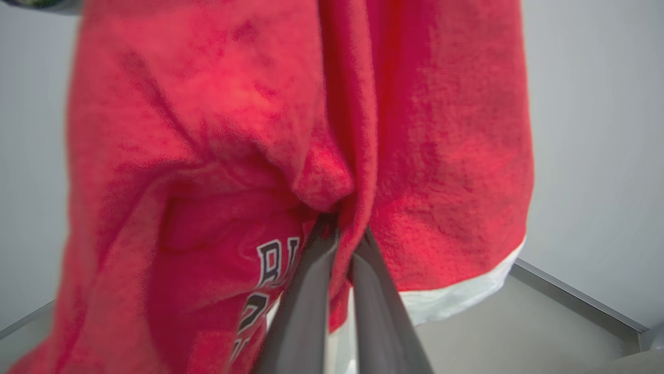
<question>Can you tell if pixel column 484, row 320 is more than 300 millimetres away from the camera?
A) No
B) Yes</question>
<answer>B) Yes</answer>
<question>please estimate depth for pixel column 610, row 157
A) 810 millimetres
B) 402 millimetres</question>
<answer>B) 402 millimetres</answer>
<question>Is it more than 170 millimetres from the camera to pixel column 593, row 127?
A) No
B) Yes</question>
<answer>B) Yes</answer>
